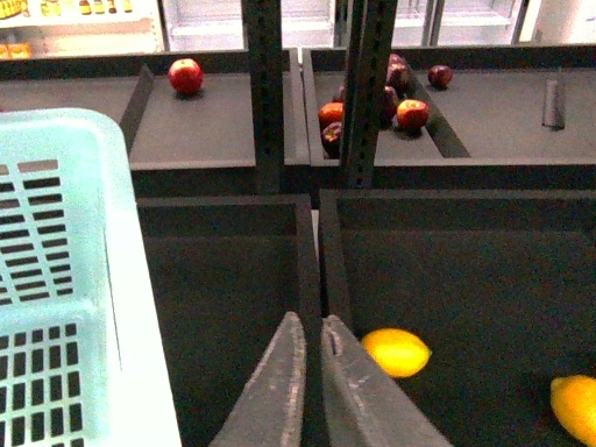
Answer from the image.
What distance separates the basket at (15, 292) from the camera? -> 363 mm
How far off is the lemon at (397, 352) from whoever took this picture? -> 558 mm
how far away is the spot at (392, 12) from the camera in this shot -> 642 mm
What distance is there between the lemon at (397, 352) and the spot at (366, 198)? -> 295 mm
